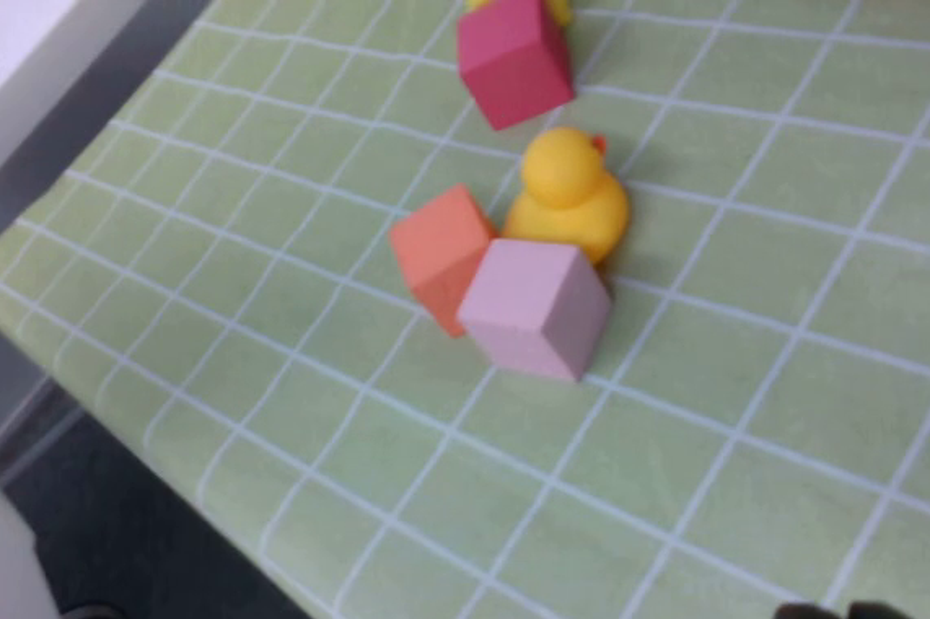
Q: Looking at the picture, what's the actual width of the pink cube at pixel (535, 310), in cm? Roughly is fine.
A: 5 cm
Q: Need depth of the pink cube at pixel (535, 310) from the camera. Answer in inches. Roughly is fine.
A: 13 in
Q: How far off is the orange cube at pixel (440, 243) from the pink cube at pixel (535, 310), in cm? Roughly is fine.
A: 6 cm
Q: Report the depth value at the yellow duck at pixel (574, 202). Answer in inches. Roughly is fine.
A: 14 in
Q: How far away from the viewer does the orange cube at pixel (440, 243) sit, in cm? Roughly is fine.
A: 37 cm
